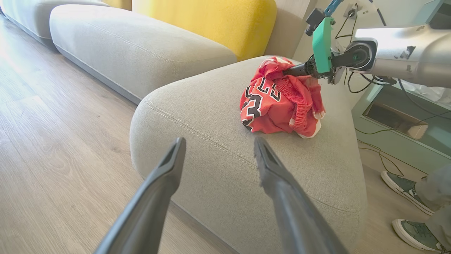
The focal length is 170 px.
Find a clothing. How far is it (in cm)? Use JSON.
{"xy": [278, 102], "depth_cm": 32.1}
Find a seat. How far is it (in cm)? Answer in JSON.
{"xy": [197, 91], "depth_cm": 43.5}
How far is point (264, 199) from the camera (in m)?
0.295
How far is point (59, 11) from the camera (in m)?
0.964
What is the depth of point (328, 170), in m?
0.309
